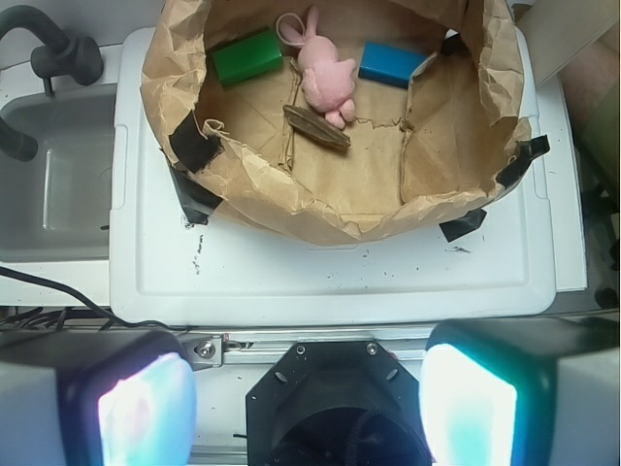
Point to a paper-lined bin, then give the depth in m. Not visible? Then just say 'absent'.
(175, 98), 0.18 m

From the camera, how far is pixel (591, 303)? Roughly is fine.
approx. 0.29 m

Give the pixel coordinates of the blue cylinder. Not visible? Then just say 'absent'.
absent

